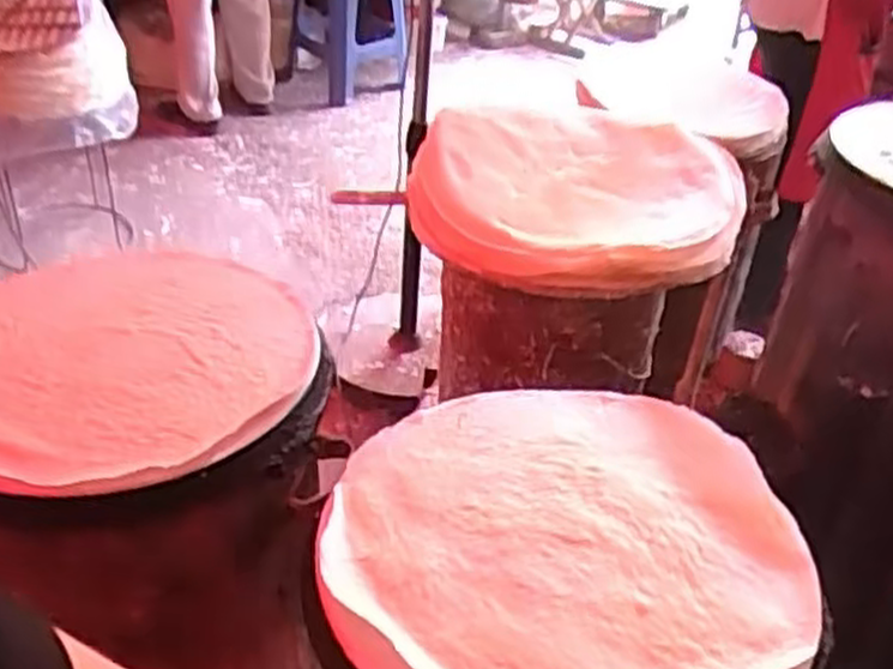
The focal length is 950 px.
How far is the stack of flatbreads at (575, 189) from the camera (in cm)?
113.9
